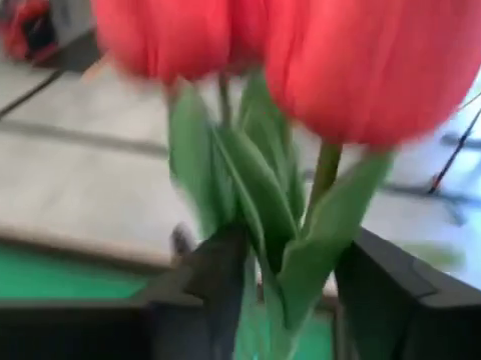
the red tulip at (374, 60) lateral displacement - Right: 12 millimeters.
